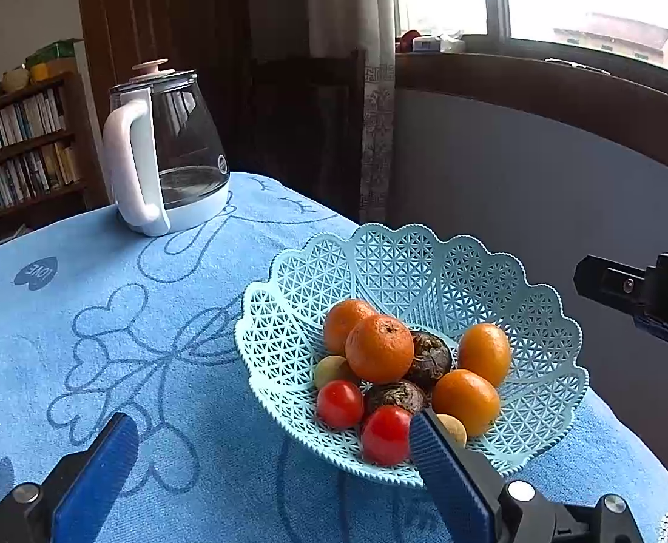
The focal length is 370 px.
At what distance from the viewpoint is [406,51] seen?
3.116 ft

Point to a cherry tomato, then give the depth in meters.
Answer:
(386, 435), 0.163 meters

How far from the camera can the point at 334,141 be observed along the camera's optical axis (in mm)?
1135

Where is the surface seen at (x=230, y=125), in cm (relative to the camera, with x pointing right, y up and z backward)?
(-49.2, 74.7, -173.5)

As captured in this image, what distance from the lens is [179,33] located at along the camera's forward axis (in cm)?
140.8

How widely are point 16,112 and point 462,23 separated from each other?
1.752m

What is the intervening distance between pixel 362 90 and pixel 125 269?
2.894 feet

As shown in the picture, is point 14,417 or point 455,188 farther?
point 455,188

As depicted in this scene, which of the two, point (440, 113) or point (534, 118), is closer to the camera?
point (534, 118)

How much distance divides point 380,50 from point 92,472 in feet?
3.685

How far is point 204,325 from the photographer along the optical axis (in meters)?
0.272

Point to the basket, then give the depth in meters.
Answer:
[404,264], 0.299 meters

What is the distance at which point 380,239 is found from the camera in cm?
29.8

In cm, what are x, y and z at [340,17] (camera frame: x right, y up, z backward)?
(5.5, 78.6, -96.5)

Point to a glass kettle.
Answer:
(171, 155)

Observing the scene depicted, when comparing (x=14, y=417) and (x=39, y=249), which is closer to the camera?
(x=14, y=417)

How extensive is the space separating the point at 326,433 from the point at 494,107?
79.7 centimetres

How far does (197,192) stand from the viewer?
41.2cm

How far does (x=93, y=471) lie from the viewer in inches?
2.70

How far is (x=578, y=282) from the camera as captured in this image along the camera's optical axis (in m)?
0.146

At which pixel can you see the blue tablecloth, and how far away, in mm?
(34, 373), 214 mm
